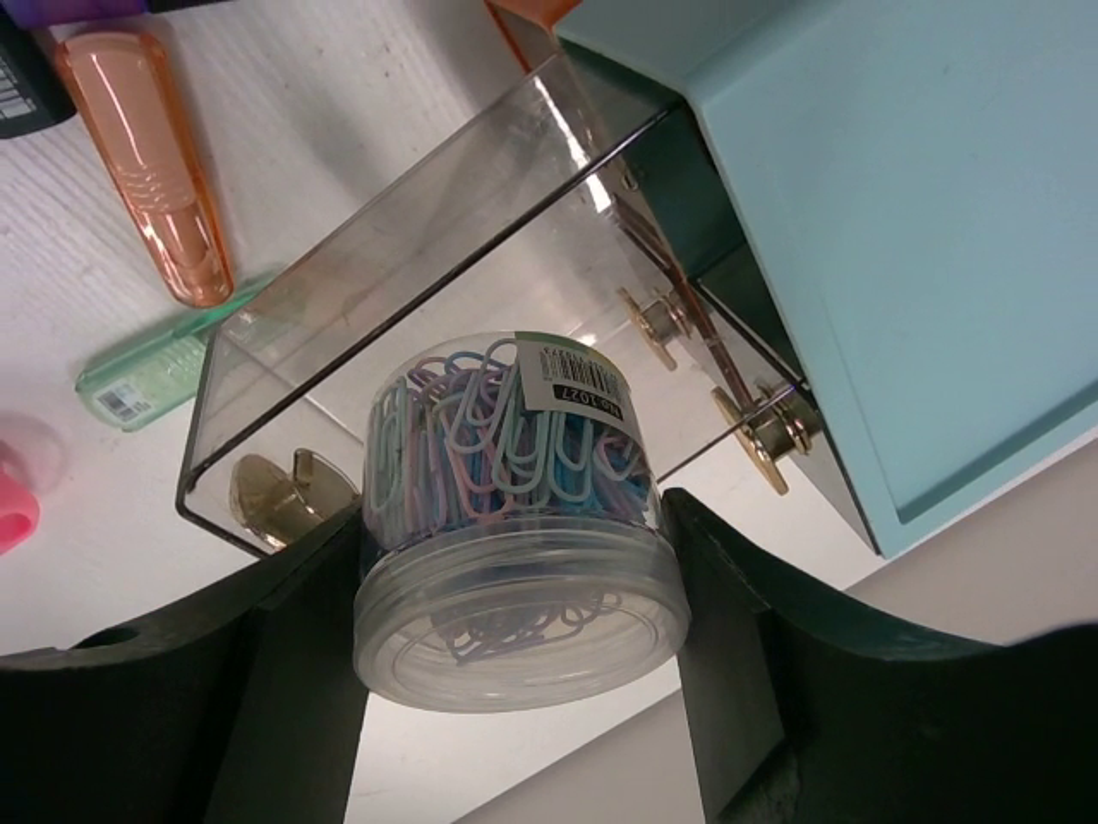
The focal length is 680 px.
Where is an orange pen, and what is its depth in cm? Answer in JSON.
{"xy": [115, 72], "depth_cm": 18.5}
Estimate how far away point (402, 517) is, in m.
0.110
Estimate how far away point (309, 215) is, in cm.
23.6
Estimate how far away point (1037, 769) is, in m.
0.037
